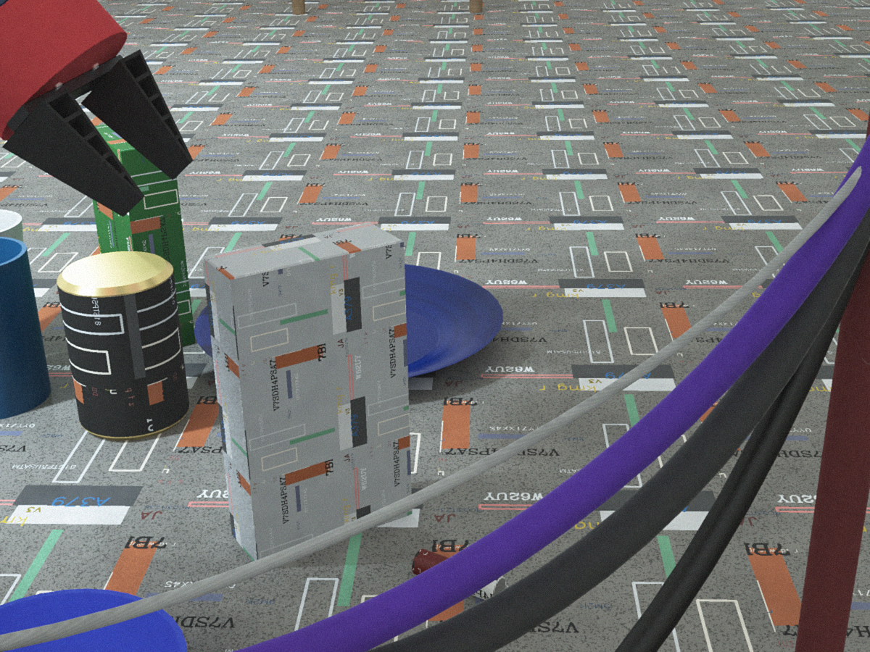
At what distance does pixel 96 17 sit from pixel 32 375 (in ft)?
1.04

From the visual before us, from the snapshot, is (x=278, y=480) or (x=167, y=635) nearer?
(x=167, y=635)

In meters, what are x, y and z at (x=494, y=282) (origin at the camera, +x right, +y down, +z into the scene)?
(0.053, -0.038, 1.006)

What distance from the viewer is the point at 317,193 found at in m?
1.26

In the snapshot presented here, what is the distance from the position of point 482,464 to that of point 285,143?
1.24 m

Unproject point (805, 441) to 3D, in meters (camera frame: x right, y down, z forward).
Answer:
(0.241, 0.075, 0.742)

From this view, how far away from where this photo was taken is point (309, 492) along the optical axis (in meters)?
0.63

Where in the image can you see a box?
(310, 382)

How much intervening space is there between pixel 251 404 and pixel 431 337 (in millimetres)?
319

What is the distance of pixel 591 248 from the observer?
108.3 cm

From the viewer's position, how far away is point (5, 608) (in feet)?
1.77

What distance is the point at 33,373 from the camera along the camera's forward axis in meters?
0.80

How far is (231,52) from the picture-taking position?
6.719 ft

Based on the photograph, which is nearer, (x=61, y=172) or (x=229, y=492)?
(x=61, y=172)

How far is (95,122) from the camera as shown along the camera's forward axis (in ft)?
5.18

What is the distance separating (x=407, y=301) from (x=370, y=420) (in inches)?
12.97

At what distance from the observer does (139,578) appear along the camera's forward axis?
62.0cm

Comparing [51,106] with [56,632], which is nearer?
[56,632]
